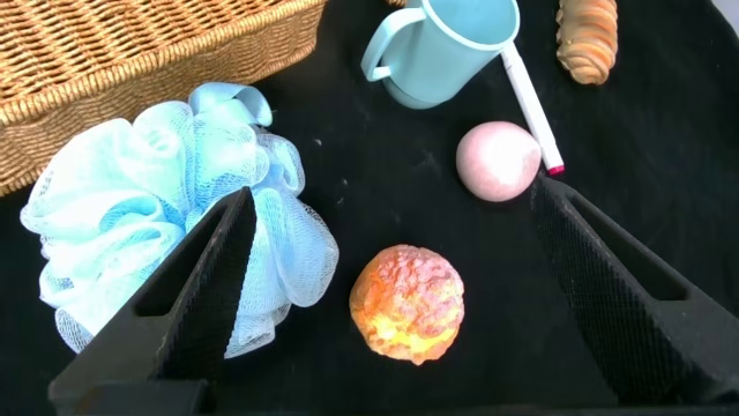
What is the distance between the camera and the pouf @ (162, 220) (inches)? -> 5.8 in
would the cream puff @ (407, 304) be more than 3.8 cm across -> yep
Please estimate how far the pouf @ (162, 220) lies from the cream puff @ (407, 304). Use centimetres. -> 14.1 cm
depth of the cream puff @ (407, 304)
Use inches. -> 8.8 in
